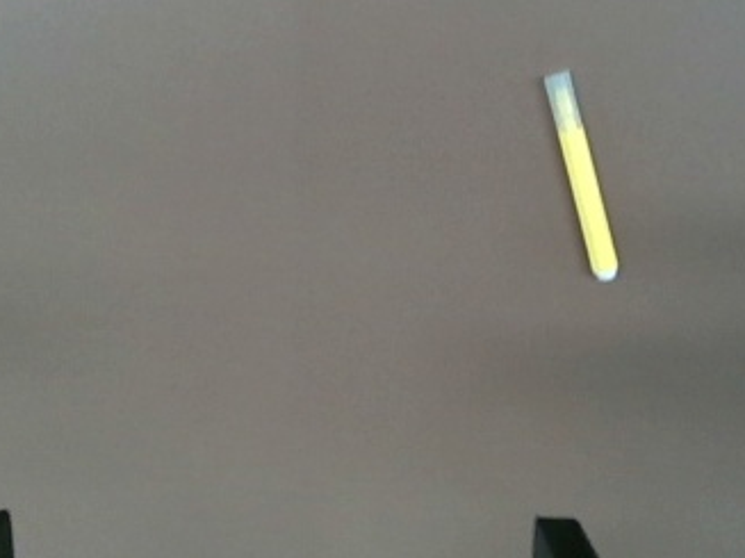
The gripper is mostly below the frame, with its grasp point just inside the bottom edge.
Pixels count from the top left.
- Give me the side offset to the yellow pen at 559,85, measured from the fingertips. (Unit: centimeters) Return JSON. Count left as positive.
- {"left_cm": -15}
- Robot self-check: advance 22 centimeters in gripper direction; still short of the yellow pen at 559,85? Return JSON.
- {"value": true}
